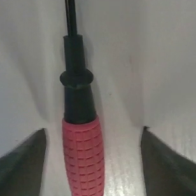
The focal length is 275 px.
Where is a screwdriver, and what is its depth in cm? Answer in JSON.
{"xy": [82, 161], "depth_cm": 14.6}
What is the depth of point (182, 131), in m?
0.155
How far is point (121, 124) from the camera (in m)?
0.156
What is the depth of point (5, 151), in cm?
17.1
